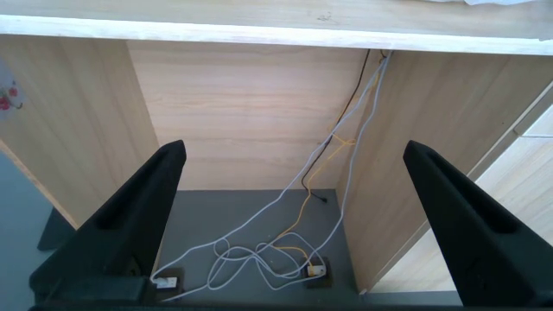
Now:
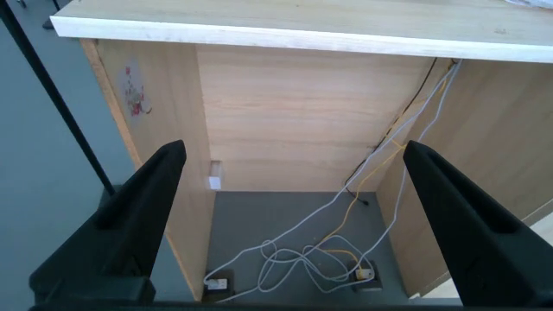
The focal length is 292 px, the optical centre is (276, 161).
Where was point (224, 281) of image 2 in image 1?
[173, 279]
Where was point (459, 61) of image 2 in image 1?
[388, 55]
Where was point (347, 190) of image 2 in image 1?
[304, 187]
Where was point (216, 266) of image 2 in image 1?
[164, 264]
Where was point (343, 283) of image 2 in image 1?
[294, 280]
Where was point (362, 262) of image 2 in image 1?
[313, 258]
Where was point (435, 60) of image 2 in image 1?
[367, 53]
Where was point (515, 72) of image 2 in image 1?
[429, 63]
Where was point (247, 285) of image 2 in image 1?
[196, 283]
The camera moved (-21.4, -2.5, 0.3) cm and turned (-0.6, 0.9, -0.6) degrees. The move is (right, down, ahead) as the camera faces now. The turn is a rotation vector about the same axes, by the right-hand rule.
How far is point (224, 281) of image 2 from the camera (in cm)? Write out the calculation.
Same point in image 1: (173, 279)
Lens distortion: small
With the camera's turn undone = (173, 279) rotated by (0.6, -0.9, 0.6) degrees = (167, 275)
Shift in x = 167 - 224 = -57 px
Pixels from centre = 167 - 276 = -109 px
Depth = (focal length * move right - pixels from centre * move ahead) / shift = (292 * (-21.4) - (-109) * 0.3) / (-57) = (-6248.8 - (-32.7)) / (-57) = -6216.1 / (-57) = 109.1 cm
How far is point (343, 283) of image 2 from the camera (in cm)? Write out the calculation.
Same point in image 1: (294, 280)
Lens distortion: small
With the camera's turn undone = (294, 280) rotated by (0.6, -0.9, 0.6) degrees = (288, 277)
Shift in x = 288 - 343 = -55 px
Pixels from centre = 288 - 276 = 12 px
Depth = (focal length * move right - pixels from centre * move ahead) / shift = (292 * (-21.4) - 12 * 0.3) / (-55) = (-6248.8 - 3.6) / (-55) = -6252.4 / (-55) = 113.7 cm
